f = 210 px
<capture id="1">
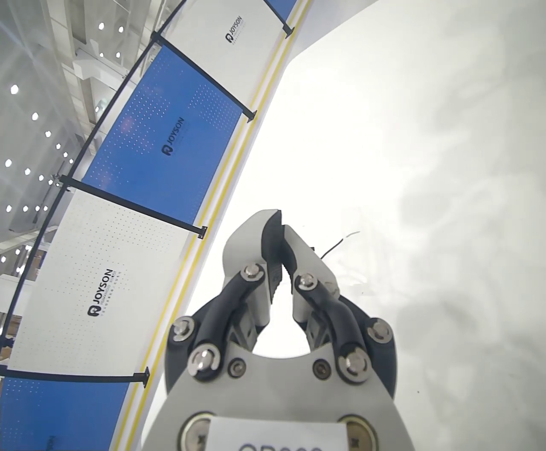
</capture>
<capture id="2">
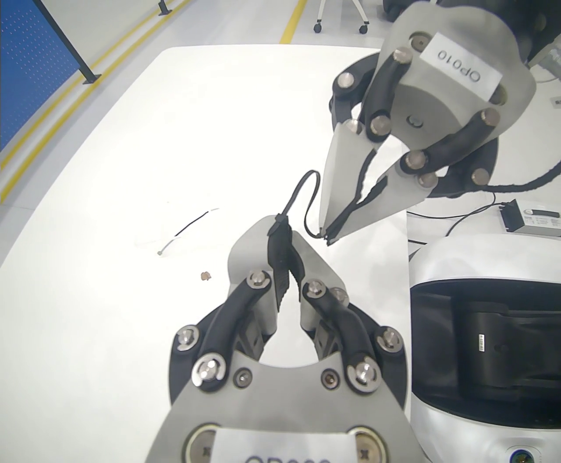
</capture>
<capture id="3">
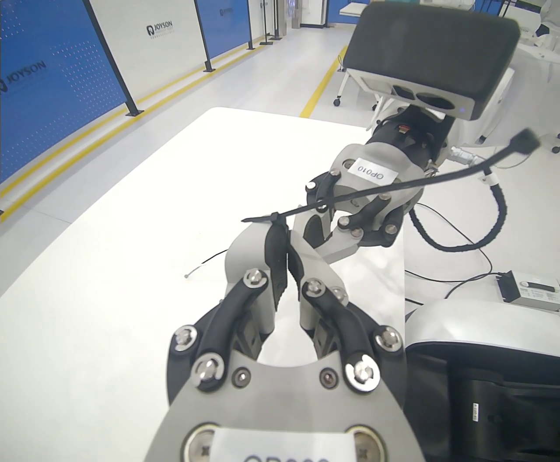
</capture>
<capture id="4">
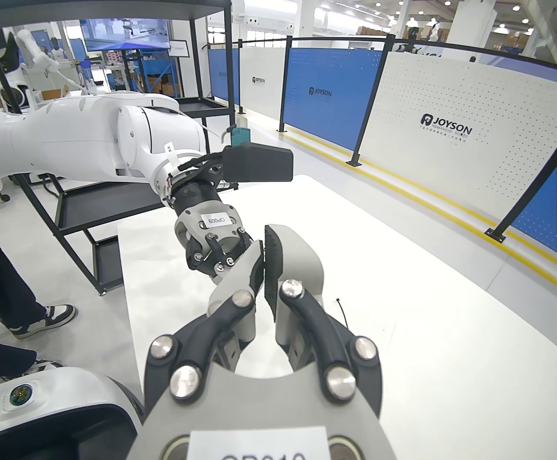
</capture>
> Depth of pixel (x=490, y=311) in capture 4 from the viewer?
36.4 cm
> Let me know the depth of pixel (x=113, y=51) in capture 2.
187.8 cm
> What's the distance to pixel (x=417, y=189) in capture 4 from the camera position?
168.4 cm
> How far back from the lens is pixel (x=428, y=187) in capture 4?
162.1 cm
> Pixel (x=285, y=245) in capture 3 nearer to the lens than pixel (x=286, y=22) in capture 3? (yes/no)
Yes
